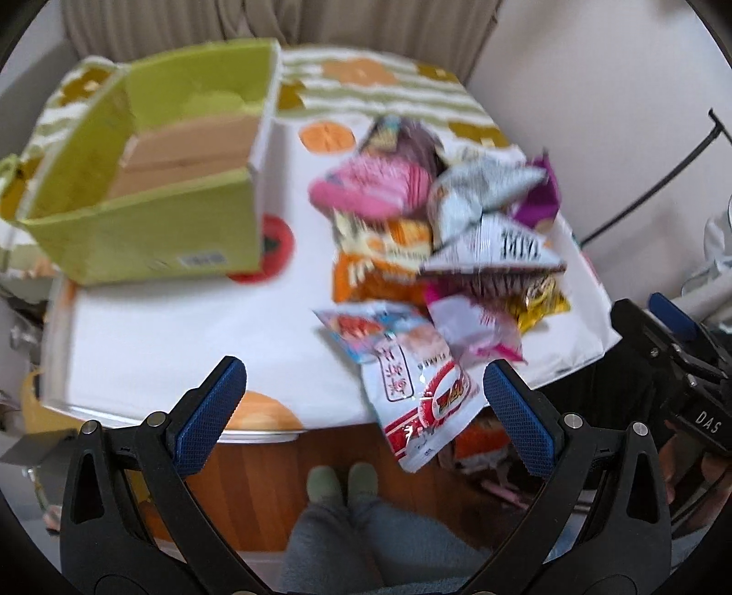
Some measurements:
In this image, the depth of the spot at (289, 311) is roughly 21.4 cm.
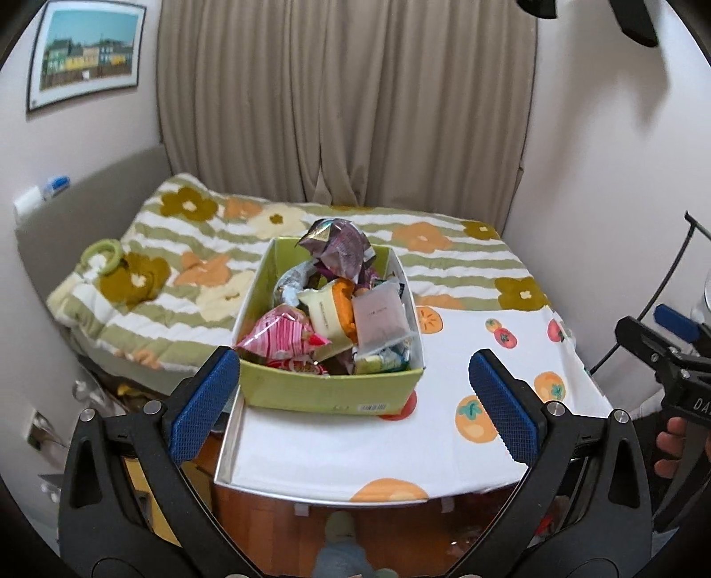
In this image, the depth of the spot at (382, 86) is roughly 110.2 cm.
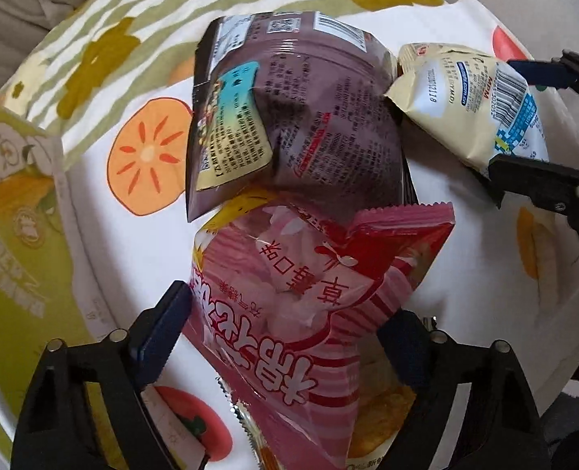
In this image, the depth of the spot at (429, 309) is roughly 12.6 cm.
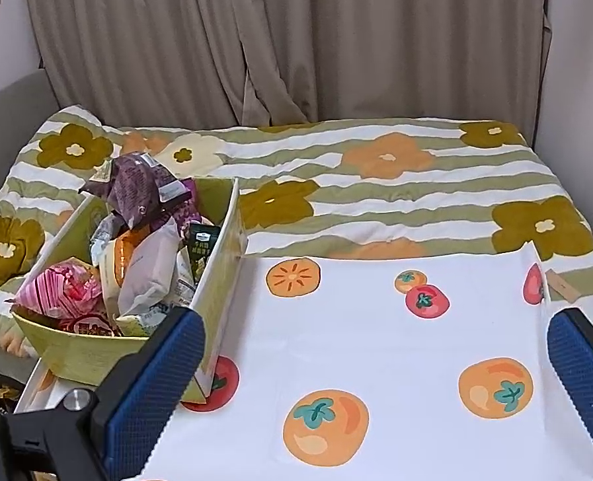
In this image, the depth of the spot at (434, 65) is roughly 121.9 cm.
